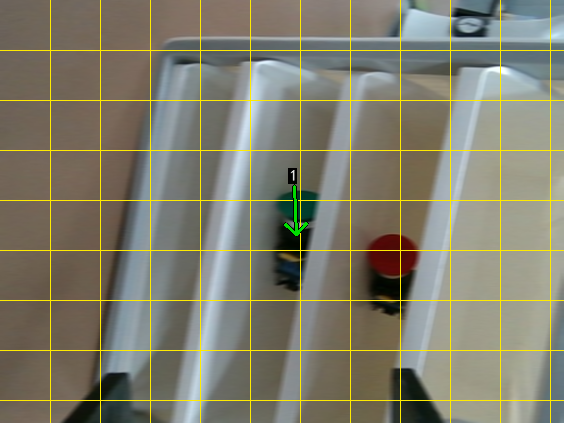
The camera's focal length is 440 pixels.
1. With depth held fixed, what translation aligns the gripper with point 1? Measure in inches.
0.5 to the right, then 1.2 up
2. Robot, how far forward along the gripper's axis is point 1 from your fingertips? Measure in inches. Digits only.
7.1
